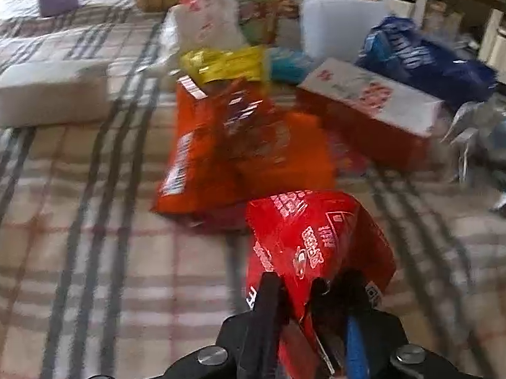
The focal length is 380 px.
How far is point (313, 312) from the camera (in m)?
0.099
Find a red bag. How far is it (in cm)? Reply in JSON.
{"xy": [313, 238], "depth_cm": 10.7}
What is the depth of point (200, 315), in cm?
13.5
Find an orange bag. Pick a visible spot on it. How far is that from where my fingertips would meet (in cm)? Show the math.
Where the fingertips would meet: pixel (309, 287), depth ≈ 13.1 cm
Orange bag: pixel (241, 149), depth ≈ 16.3 cm
Forward = object depth − fingertip depth = 16.3 − 13.1 = 3.2 cm
Right of the fingertips ≈ -2.9 cm
Down from the fingertips ≈ -5.2 cm
Total distance = √(forward² + right² + down²) = √(3.2² + (-2.9)² + (-5.2)²) = 6.8 cm
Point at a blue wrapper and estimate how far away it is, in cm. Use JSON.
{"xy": [399, 54], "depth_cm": 26.5}
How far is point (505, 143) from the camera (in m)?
0.207
